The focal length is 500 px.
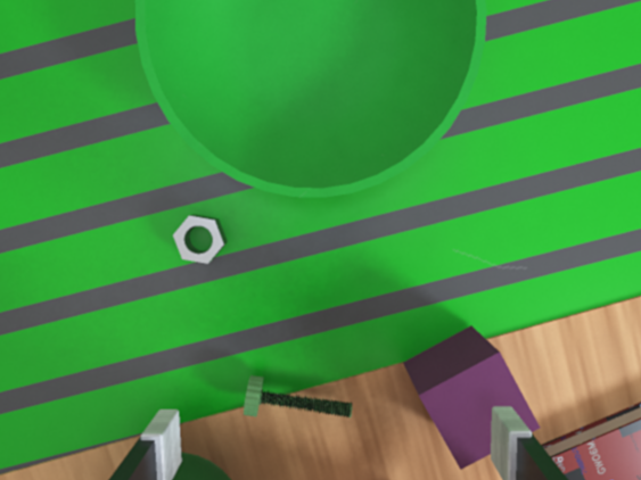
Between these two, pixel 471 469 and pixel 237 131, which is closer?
pixel 237 131

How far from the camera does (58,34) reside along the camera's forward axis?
0.18 meters

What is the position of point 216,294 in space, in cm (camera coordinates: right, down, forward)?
(-4.0, 2.1, 19.4)

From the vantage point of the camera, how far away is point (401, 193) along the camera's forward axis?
190 millimetres

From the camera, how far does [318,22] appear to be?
0.585 feet

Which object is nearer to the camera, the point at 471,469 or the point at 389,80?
the point at 389,80

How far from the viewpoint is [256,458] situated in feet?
0.66

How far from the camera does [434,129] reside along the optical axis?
0.525 ft

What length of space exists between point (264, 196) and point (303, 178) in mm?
28

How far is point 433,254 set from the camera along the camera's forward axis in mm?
193

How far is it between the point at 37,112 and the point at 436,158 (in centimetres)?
14.8

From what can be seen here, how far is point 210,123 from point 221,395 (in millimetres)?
104

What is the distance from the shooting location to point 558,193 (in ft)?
0.62

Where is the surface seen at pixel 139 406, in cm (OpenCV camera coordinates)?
(-7.1, 6.5, 19.9)

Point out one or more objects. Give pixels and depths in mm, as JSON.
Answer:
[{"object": "bolt", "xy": [290, 400], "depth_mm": 188}, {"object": "cube", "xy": [466, 391], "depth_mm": 167}, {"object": "bowl", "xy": [311, 66], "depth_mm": 180}, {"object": "nut", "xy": [186, 242], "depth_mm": 185}]

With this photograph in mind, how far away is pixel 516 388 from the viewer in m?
0.17

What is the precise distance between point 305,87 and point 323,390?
115mm
